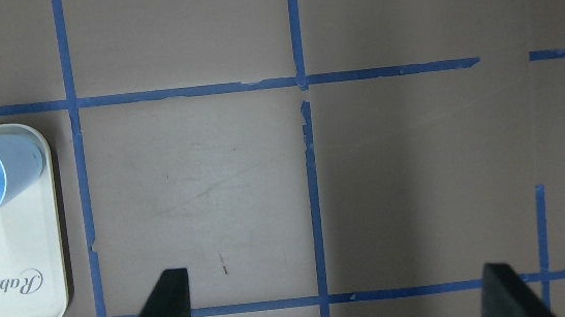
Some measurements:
### Approach-axis distance from fingertips to the IKEA cup at [2, 164], please. Measure in cm. Answer in JSON.
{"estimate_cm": 26}

### Which way is the IKEA cup at [2, 164] from the gripper, left or right? Answer in JSON.
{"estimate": "left"}

